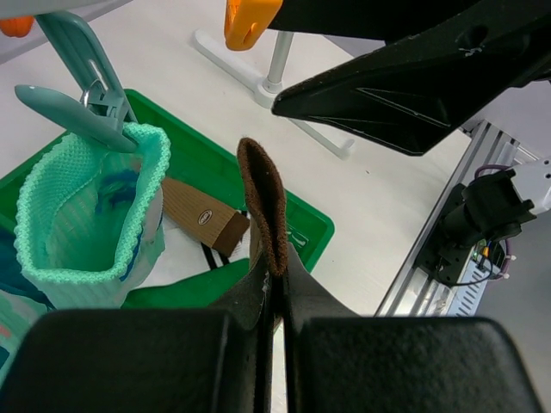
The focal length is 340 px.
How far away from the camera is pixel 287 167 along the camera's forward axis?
0.565 meters

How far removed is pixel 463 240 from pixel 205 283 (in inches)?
15.98

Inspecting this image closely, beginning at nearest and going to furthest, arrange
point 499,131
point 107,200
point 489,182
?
1. point 107,200
2. point 489,182
3. point 499,131

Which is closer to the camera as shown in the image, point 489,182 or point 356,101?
point 356,101

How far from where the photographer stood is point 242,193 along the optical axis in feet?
1.690

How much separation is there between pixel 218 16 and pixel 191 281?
0.546 meters

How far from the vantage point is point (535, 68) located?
0.119 m

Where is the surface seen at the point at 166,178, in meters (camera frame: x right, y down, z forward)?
(-0.165, -0.043, 0.488)

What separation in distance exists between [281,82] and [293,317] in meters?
0.572

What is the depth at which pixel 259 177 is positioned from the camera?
13.2cm

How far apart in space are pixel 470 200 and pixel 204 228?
1.250ft

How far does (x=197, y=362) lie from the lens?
31mm

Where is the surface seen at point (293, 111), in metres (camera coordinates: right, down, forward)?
(0.006, -0.044, 0.152)

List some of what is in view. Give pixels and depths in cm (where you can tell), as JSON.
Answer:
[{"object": "mint sock", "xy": [86, 215], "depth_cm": 13.9}, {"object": "brown sock", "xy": [263, 206], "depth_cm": 12.7}, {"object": "teal peg", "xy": [95, 103]}]

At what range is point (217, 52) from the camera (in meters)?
0.619

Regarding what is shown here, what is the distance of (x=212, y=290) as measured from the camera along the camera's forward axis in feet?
1.485

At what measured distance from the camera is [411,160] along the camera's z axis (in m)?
0.633

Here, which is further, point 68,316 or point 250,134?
point 250,134
